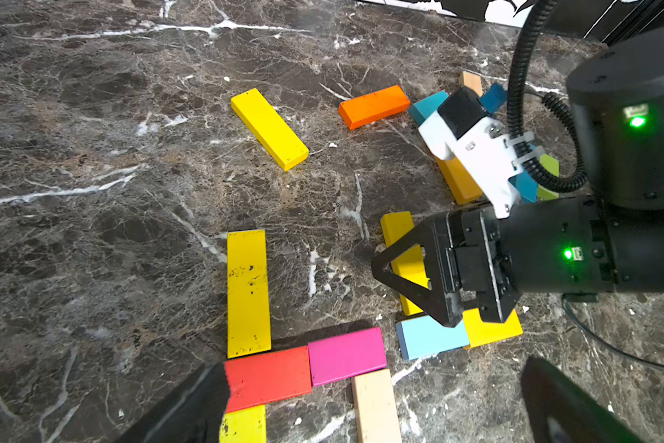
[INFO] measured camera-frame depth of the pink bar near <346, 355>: 24 cm.
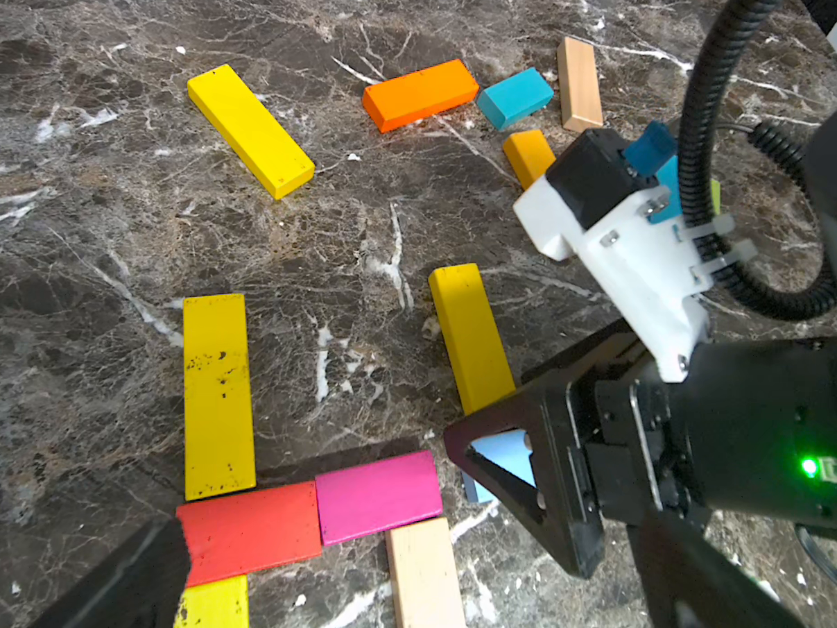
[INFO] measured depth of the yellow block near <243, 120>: 29 cm.
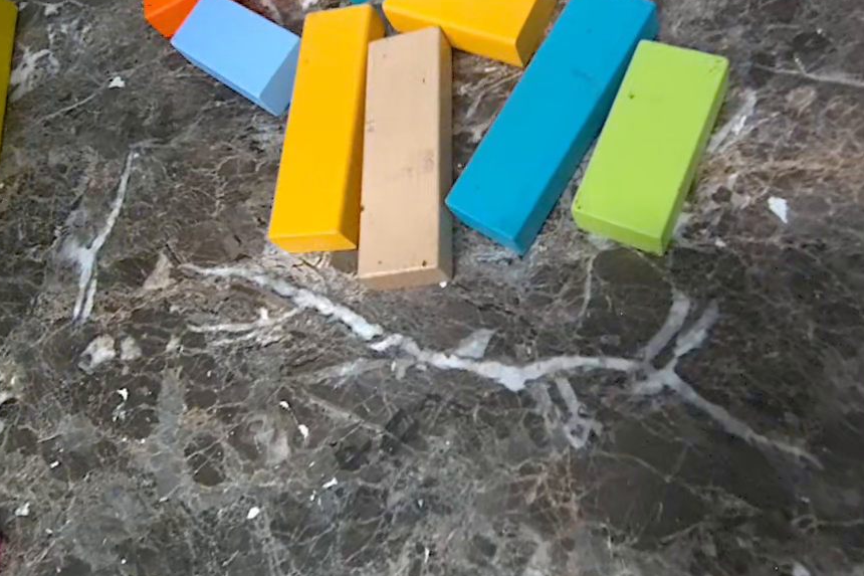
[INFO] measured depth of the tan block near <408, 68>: 25 cm.
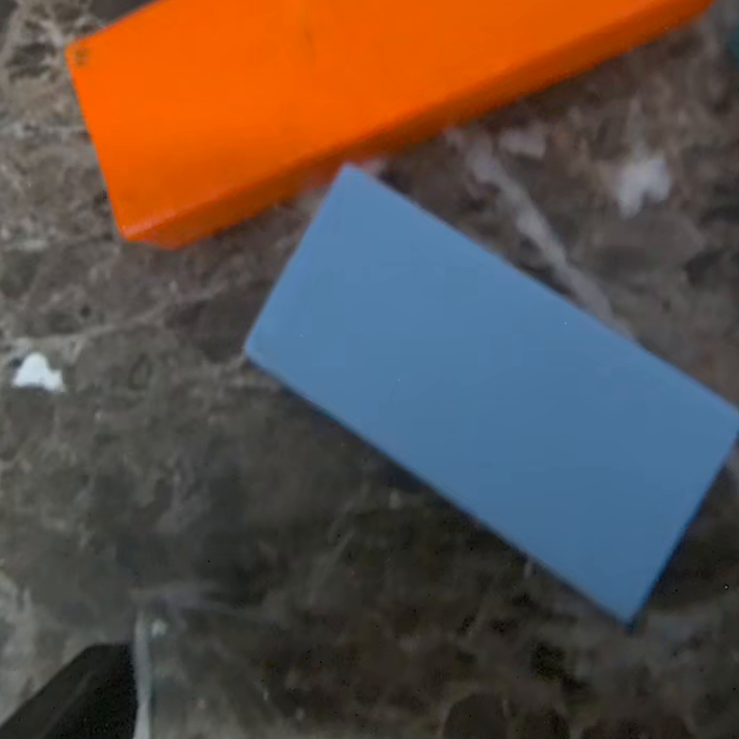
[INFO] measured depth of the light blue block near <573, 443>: 9 cm.
